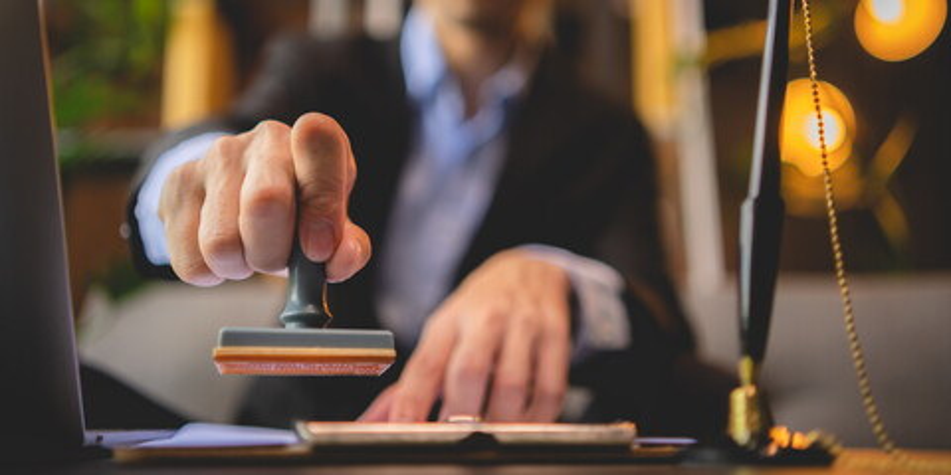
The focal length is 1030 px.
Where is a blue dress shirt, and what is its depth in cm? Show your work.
Position in the image: (436, 198)
Opposite edges: (175, 147), (623, 282)
Span in the image = sqrt((623 - 175)^2 + (282 - 147)^2) = 468 px
Real span ≈ 47.2 cm
Distance = focal length * real span / span in the image = 1030 * 47.2 / 468 = 103.9 cm
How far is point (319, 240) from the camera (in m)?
0.439
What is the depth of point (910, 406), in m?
0.985
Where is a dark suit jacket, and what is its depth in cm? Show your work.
Position in the image: (529, 204)
Opposite edges: (250, 92), (720, 394)
Span in the image = sqrt((720 - 250)^2 + (394 - 92)^2) = 559 px
Real span ≈ 55.2 cm
Distance = focal length * real span / span in the image = 1030 * 55.2 / 559 = 101.7 cm
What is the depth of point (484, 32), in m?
1.101
